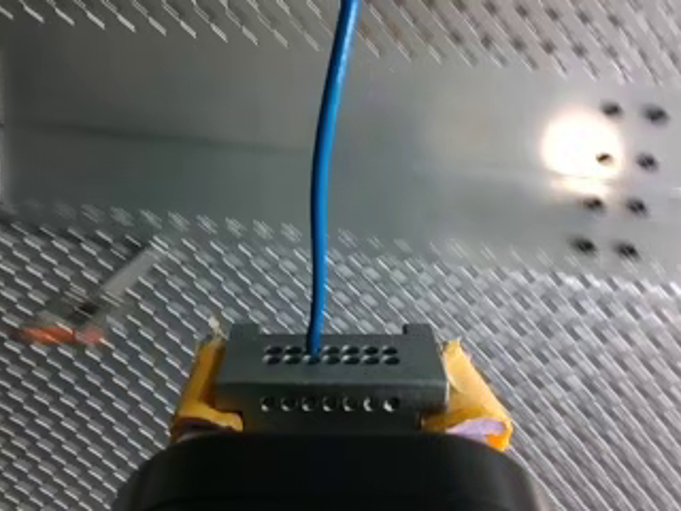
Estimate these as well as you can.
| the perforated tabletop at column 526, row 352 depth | 47.6 centimetres |
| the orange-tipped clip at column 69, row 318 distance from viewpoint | 31.7 centimetres |
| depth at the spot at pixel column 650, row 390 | 48.4 centimetres |
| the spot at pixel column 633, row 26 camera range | 42.0 centimetres |
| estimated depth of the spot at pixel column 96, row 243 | 45.3 centimetres |
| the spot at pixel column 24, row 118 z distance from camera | 43.1 centimetres |
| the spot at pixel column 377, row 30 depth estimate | 41.9 centimetres |
